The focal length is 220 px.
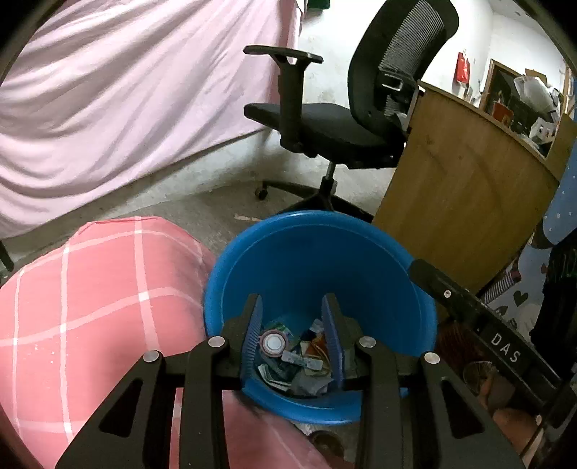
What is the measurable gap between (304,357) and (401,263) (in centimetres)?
25.1

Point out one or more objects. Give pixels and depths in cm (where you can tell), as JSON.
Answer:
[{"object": "blue bucket", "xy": [314, 245], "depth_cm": 32.9}, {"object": "black office chair", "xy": [346, 122], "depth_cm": 53.7}, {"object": "wooden desk panel", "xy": [462, 202], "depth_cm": 38.4}, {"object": "pink sheet", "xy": [137, 90], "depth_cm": 51.8}, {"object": "pink checked cushion", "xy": [90, 299]}]

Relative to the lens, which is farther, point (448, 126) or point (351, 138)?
point (351, 138)

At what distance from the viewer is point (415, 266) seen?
139 millimetres

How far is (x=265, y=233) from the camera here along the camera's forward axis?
278 mm

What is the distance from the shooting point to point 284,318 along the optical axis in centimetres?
44.8

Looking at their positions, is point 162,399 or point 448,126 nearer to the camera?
point 162,399

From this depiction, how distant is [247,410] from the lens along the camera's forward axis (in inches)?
5.38

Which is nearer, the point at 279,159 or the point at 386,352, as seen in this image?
the point at 386,352

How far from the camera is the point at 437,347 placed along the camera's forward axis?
0.327 m

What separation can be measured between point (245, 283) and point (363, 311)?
201 millimetres

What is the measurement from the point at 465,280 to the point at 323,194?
0.573m

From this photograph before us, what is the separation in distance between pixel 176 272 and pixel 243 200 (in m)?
0.886

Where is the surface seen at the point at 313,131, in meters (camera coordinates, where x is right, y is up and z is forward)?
(0.058, 0.268, 0.480)

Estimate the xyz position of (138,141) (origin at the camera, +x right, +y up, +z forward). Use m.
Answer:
(-0.591, 0.396, 0.649)

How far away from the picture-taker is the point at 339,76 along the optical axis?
911mm

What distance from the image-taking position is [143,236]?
209 millimetres

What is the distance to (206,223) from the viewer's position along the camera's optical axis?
90.9cm
